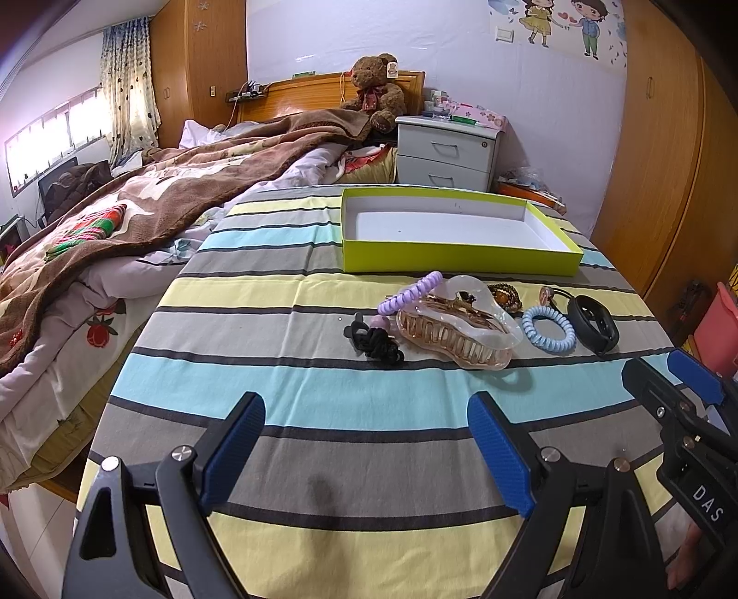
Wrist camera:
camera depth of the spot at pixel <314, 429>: 15.2 cm.
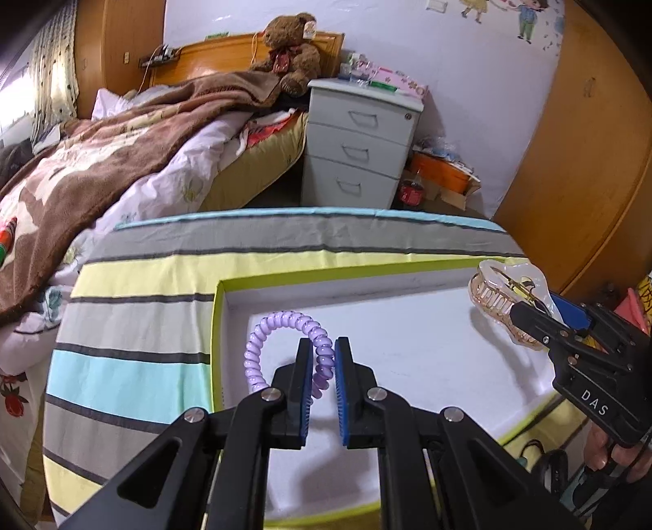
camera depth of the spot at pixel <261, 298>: 17.7 cm.
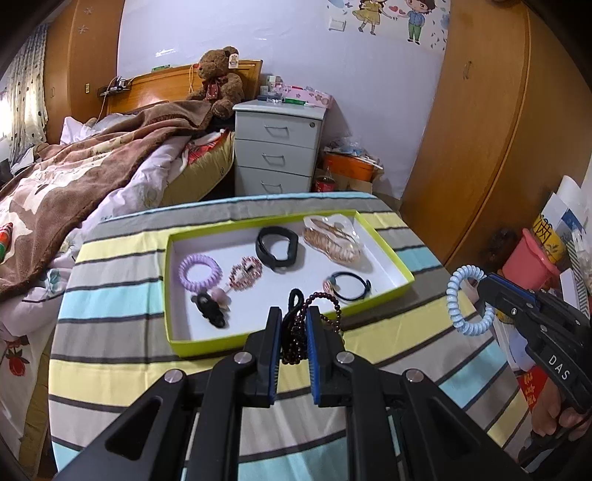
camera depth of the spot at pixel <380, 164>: 131.5 cm.
